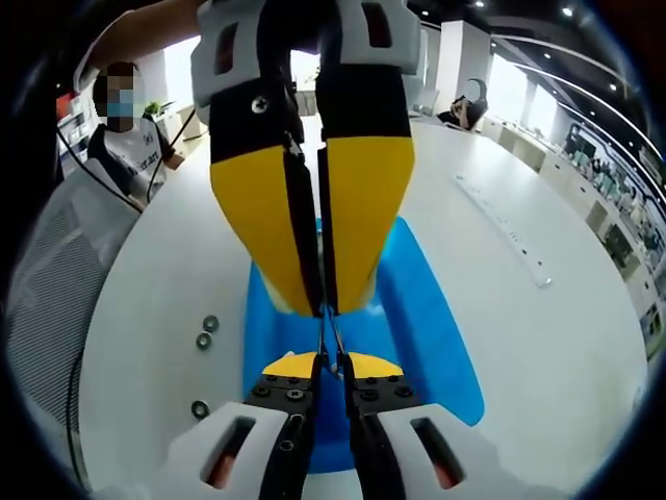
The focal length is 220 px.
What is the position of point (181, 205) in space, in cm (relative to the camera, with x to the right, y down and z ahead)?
(-24.2, -7.7, 28.0)

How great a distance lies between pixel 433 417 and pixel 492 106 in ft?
13.129

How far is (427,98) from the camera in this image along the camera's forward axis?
2421mm

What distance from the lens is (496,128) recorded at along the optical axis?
1893mm

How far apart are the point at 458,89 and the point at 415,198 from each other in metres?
3.762

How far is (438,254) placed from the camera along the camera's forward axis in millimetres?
224

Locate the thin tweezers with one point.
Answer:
(330, 335)

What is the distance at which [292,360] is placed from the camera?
93mm

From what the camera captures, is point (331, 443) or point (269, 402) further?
point (331, 443)

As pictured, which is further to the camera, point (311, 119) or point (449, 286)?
point (311, 119)

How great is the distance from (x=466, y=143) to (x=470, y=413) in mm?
788

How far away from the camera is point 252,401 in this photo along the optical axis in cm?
6.1

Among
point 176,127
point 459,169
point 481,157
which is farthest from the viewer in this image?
point 176,127

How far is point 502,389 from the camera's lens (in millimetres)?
119

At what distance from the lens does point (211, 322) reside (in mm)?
161

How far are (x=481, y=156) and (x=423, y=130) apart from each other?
215 mm

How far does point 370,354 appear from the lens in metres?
0.149

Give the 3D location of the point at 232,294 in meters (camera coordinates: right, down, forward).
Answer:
(-0.093, 0.036, 0.182)
